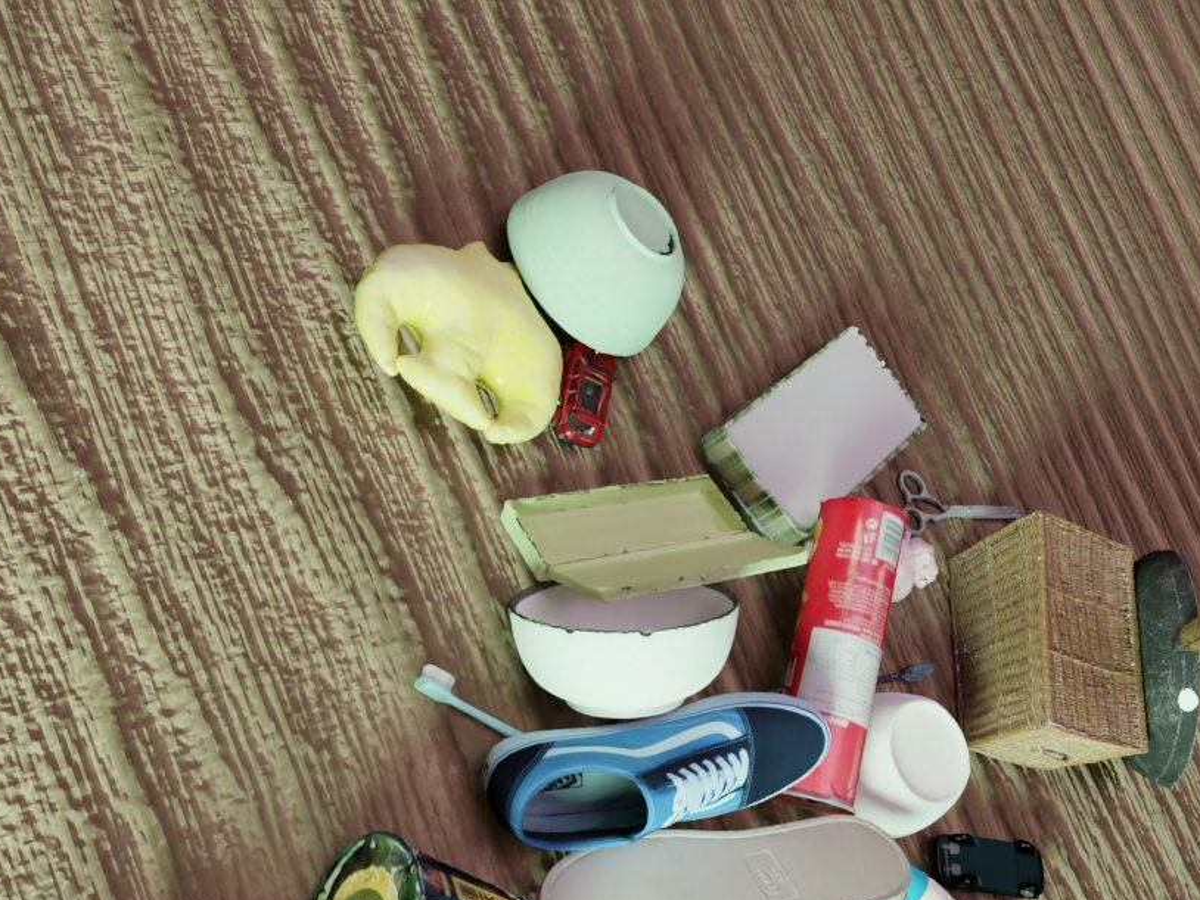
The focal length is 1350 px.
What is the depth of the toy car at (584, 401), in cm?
102.1
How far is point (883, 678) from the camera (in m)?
1.066
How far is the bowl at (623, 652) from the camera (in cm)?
90.6
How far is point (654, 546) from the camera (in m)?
0.948
